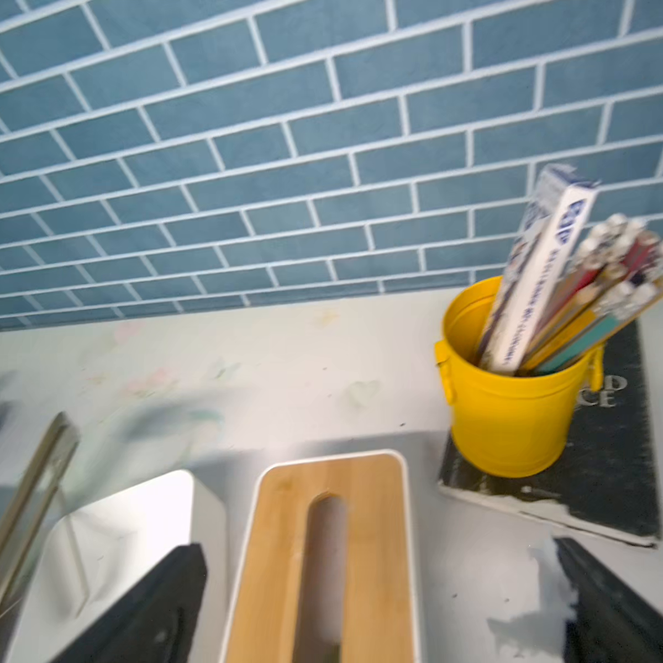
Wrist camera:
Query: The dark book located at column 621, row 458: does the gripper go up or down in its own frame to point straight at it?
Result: Down
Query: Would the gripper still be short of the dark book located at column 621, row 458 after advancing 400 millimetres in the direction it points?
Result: No
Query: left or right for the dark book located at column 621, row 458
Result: right
